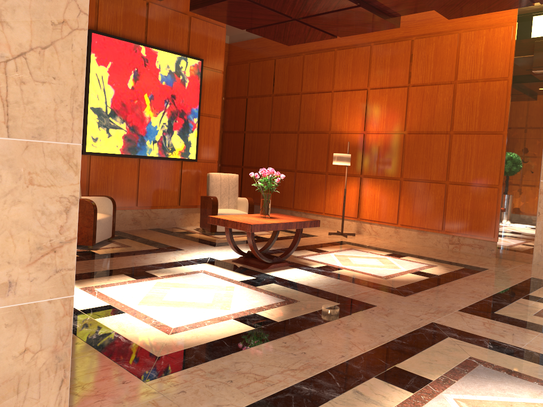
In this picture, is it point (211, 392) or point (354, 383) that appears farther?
point (354, 383)

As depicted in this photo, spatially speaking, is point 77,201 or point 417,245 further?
point 417,245

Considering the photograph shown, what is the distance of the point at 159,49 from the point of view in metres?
7.32

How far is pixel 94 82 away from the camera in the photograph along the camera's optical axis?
661 centimetres

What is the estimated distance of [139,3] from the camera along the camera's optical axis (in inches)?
279

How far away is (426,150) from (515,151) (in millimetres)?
1345

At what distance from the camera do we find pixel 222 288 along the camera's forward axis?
4.33m

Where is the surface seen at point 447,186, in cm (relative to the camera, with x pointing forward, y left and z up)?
(755, -283, -3)

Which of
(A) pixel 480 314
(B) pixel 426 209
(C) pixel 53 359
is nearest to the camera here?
(C) pixel 53 359

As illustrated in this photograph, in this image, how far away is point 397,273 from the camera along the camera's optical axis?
5496mm

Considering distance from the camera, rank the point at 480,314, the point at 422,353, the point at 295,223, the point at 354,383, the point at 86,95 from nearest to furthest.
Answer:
the point at 354,383, the point at 422,353, the point at 480,314, the point at 295,223, the point at 86,95

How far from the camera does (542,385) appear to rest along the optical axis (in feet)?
8.90

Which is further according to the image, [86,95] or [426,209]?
[426,209]

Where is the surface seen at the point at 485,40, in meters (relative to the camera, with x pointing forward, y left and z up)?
(7.16, -3.27, 2.20)

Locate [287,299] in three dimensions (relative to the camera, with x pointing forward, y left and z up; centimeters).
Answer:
(412, -14, -100)

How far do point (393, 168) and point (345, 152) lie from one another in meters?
1.06

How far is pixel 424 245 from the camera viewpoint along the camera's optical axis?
779 centimetres

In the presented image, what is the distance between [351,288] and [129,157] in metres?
4.09

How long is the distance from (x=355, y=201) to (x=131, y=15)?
4.92m

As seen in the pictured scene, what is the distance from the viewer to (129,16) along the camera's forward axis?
6.98m

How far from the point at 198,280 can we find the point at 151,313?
106 centimetres

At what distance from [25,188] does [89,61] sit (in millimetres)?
5399

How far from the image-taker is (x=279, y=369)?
8.83 ft
